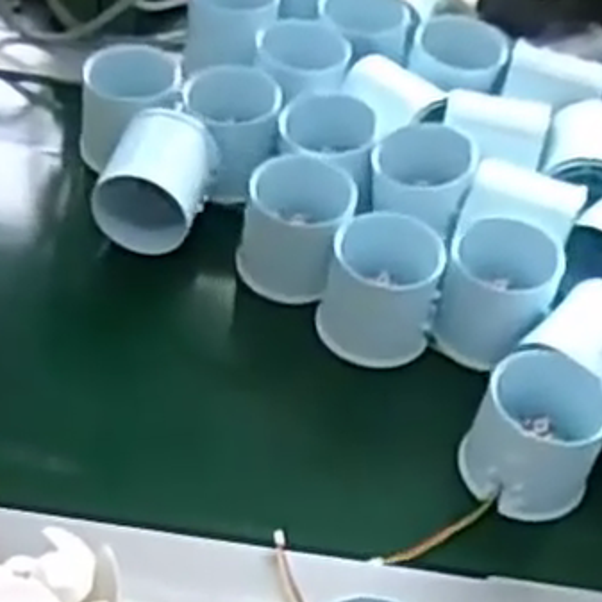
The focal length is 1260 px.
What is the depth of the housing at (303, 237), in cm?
62.3
